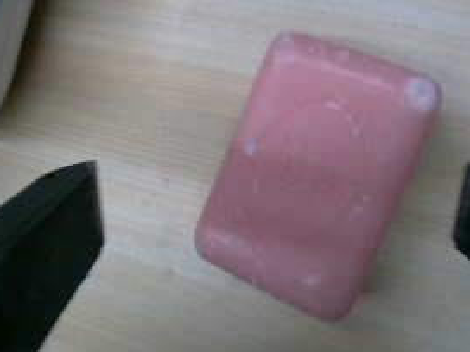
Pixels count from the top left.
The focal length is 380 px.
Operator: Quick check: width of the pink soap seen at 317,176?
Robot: about 0.050 m
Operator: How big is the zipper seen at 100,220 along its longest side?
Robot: not found
